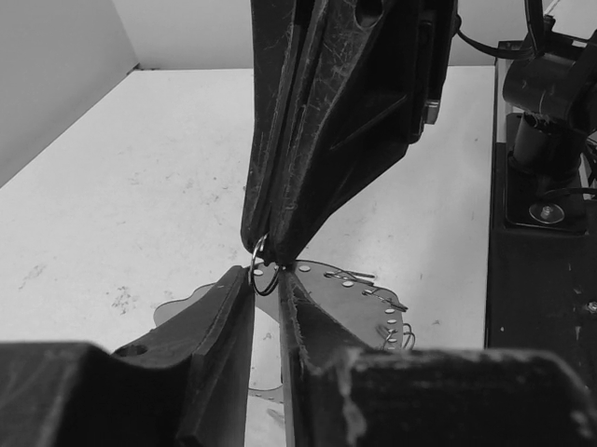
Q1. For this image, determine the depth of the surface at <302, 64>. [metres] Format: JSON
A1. {"answer_m": 0.126}

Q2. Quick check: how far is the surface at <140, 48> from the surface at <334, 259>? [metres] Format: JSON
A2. {"answer_m": 0.735}

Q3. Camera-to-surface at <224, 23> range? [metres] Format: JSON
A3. {"answer_m": 0.774}

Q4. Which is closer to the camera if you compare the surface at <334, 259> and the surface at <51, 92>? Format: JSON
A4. {"answer": "surface at <334, 259>"}

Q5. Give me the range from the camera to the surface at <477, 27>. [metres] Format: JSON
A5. {"answer_m": 0.653}

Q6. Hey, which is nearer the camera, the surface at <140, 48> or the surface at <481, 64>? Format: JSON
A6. {"answer": "surface at <481, 64>"}

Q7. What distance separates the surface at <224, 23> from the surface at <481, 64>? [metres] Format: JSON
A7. {"answer_m": 0.470}

